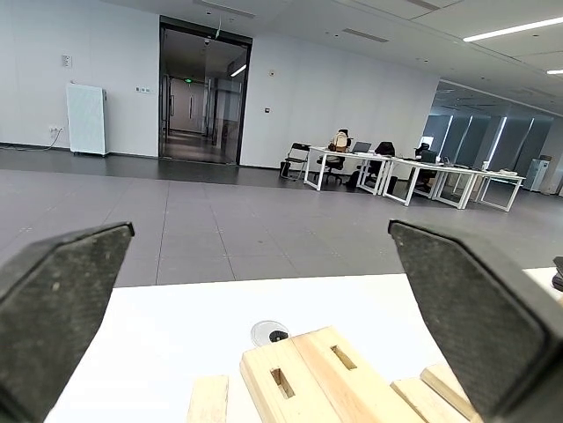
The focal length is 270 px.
Query: distance from camera to point (x=200, y=360)?
Options: 33 cm | 19 cm
Result: 33 cm
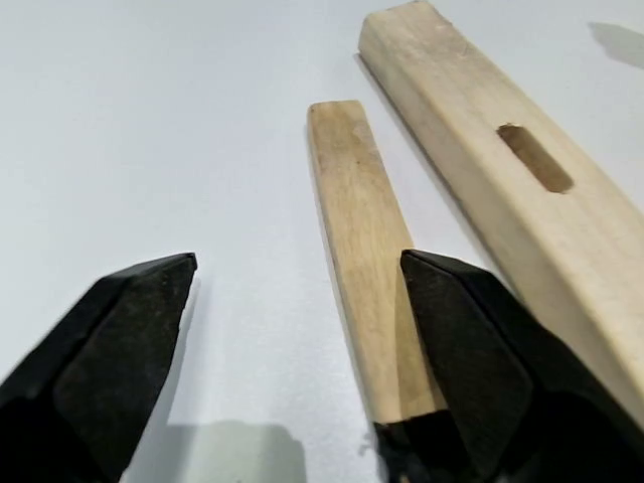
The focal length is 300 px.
Query: distance from camera to point (x=571, y=197)?
Options: 19 cm | 39 cm | 9 cm
Result: 9 cm
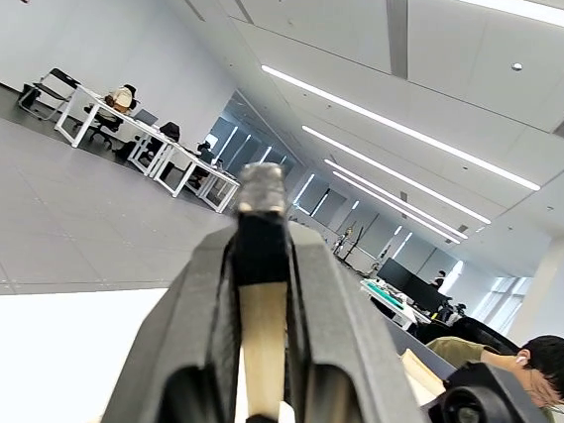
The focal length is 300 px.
Query: distance from camera to point (x=473, y=406)?
Options: 16 cm | 11 cm | 35 cm | 24 cm
Result: 16 cm
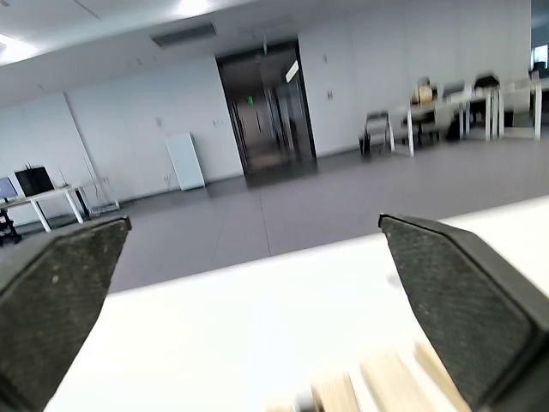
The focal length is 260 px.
Query: distance from camera to point (x=428, y=240)?
Options: 21 cm | 7 cm | 34 cm | 12 cm
Result: 7 cm
